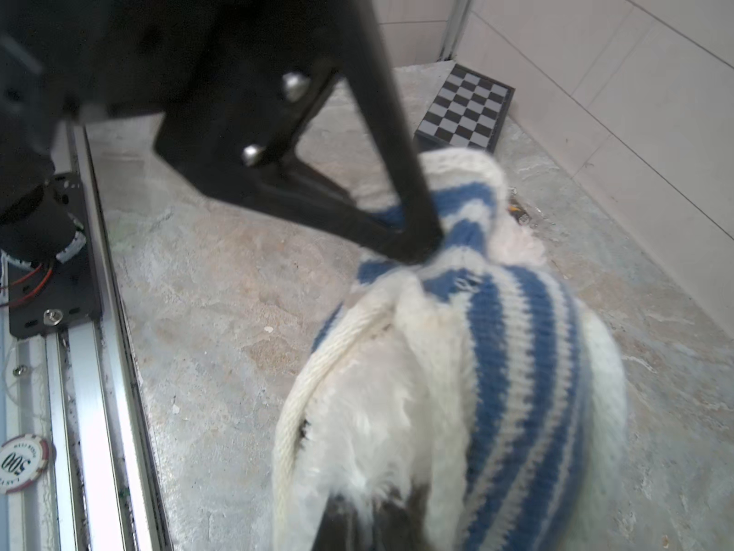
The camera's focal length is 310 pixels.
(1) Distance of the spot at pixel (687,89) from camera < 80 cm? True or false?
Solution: True.
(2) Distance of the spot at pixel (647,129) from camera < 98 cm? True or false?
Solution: True.
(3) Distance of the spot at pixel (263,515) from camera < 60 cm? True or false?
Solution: True.
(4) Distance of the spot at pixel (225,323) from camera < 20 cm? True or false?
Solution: False.
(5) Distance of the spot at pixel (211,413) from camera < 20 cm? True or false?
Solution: False.
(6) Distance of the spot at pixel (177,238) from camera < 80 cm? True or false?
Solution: True.
